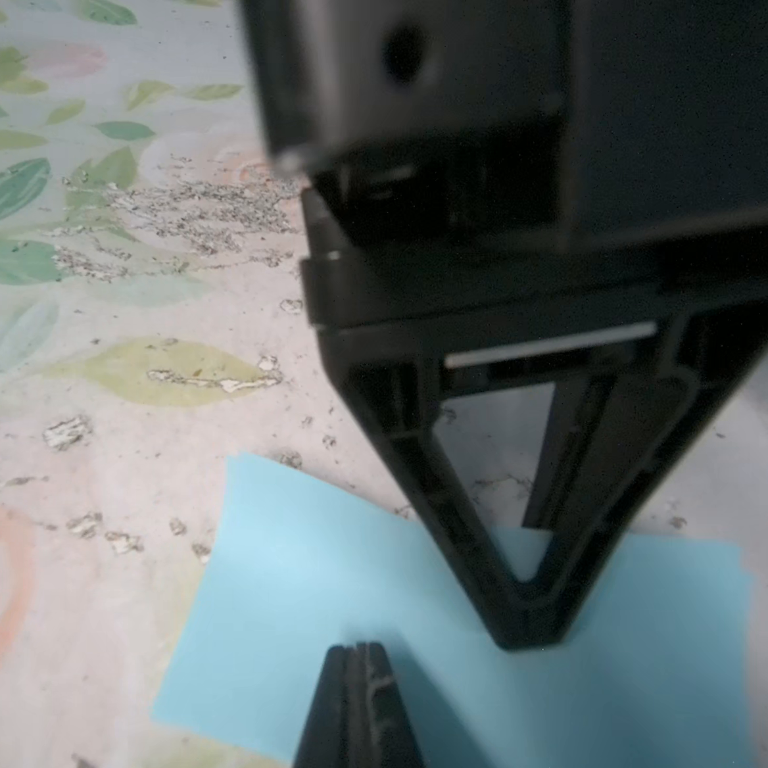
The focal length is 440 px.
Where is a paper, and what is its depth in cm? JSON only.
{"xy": [621, 708], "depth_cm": 10.0}
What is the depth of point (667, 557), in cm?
11.9
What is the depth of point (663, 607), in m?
0.113
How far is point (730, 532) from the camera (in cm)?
12.5
